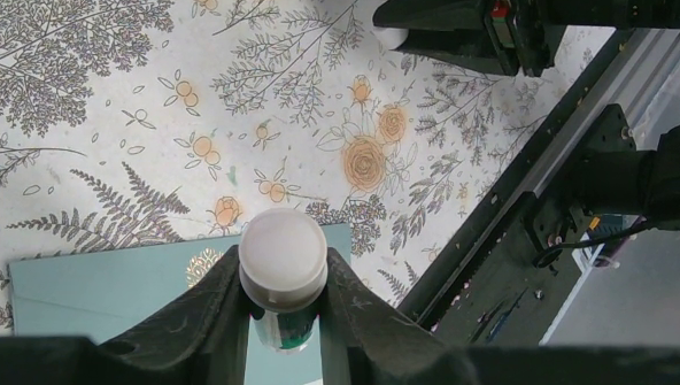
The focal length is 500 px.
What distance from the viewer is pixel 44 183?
250mm

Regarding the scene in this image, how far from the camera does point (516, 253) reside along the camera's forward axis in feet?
1.573

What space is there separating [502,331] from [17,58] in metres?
0.438

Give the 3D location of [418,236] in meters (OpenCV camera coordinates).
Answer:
(0.063, 0.036, 0.411)

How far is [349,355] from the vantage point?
0.247ft

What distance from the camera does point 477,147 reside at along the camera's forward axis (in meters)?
0.451

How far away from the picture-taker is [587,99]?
55.7 centimetres

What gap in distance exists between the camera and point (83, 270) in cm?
26.1

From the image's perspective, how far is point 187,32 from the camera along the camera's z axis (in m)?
0.296

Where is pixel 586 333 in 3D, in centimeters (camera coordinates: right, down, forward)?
(26.2, 15.2, 55.4)

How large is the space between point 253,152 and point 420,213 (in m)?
0.158

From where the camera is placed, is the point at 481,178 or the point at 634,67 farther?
the point at 634,67

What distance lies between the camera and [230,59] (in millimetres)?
313

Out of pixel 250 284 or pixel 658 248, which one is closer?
pixel 250 284

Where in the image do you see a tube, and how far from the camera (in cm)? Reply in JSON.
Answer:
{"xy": [284, 254], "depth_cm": 9.7}

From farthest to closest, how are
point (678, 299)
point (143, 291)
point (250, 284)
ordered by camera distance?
point (678, 299) → point (143, 291) → point (250, 284)

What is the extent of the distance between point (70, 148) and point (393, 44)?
8.56 inches

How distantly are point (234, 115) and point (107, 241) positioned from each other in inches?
4.37
